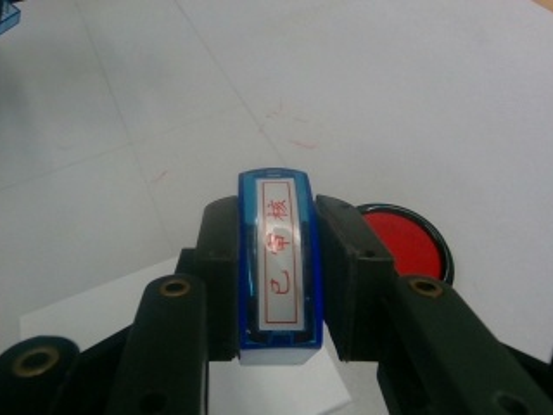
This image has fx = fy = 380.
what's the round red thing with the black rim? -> It looks like a red ink pad.
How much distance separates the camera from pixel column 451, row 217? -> approximately 24.1 cm
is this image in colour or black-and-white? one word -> Colour
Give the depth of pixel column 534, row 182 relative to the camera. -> approximately 25.7 cm
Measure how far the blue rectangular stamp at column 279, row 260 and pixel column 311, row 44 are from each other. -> approximately 29.6 cm
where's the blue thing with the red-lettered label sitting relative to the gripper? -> Between the two gripper fingers
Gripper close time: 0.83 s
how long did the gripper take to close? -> The gripper took 0.83 s to close.
